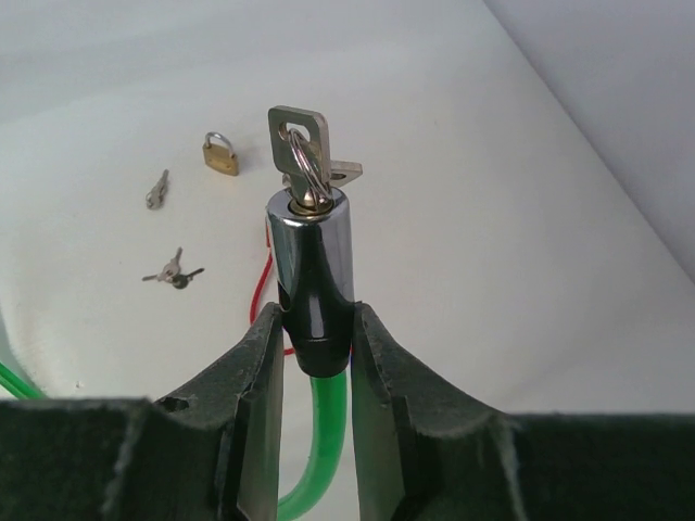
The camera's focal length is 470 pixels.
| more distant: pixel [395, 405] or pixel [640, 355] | pixel [640, 355] |
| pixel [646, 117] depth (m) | 0.534 |
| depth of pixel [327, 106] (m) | 0.557 |
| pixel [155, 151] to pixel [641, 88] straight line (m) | 0.538 |
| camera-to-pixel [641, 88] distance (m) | 0.529 |
